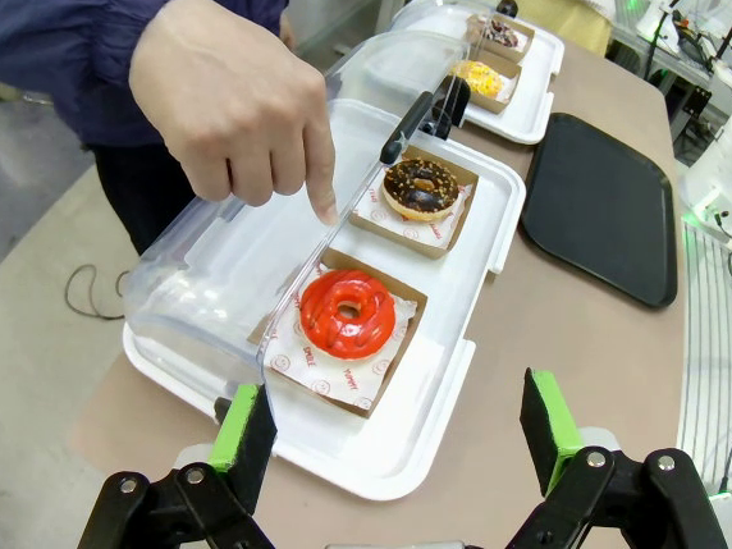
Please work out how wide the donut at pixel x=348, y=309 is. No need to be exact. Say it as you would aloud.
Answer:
eighty-eight millimetres
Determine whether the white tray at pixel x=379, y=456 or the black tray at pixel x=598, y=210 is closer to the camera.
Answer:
the white tray
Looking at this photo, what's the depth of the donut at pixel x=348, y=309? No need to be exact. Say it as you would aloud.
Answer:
four hundred fifty millimetres
